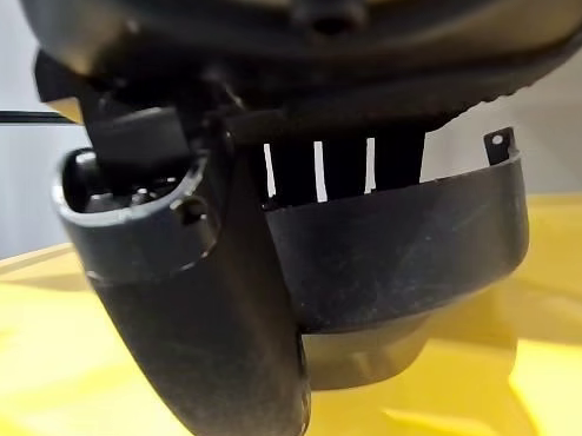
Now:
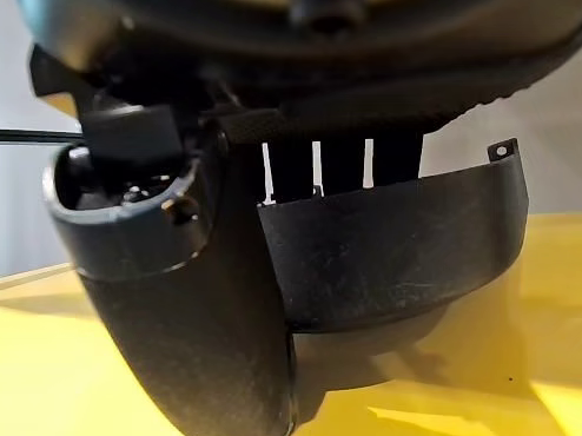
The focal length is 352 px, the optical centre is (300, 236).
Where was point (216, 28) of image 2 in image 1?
on the gripper
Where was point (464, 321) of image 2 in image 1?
hidden
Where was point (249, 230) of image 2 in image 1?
on the gripper
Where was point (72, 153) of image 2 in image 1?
on the gripper
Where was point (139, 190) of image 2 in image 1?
on the gripper
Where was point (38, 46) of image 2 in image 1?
on the gripper
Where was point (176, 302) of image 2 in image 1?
on the gripper
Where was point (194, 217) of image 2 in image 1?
on the gripper
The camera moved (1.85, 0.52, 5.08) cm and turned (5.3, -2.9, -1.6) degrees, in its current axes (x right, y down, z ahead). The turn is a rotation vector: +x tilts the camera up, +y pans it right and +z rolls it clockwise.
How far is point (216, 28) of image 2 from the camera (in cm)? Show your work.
Same point in image 1: it moves with the camera, so can't triangulate
Depth by eye ≈ 4.8 cm
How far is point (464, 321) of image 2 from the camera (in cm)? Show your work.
Same point in image 1: hidden, so can't triangulate
Depth by eye ≈ 14.4 cm
